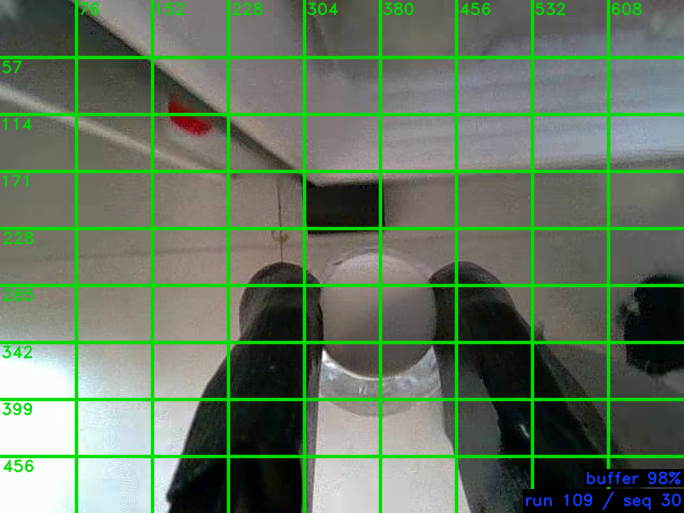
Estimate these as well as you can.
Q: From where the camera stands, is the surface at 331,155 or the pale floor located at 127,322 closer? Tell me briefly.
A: The surface at 331,155, it seems.
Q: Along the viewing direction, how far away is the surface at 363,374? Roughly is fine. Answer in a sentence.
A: I'd say 88 mm.
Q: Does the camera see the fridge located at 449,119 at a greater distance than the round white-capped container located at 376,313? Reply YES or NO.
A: YES
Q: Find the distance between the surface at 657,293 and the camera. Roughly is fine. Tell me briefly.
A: Somewhere near 583 mm.
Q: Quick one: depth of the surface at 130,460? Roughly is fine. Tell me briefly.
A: 708 mm or so.
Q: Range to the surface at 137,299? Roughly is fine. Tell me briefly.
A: 704 mm or so.
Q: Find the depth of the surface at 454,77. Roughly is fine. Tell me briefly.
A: Estimated at 527 mm.
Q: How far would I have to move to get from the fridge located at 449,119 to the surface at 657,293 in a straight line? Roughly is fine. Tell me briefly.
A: Just about 368 mm.
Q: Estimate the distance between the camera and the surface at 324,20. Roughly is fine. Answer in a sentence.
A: The camera is 403 mm from the surface at 324,20.
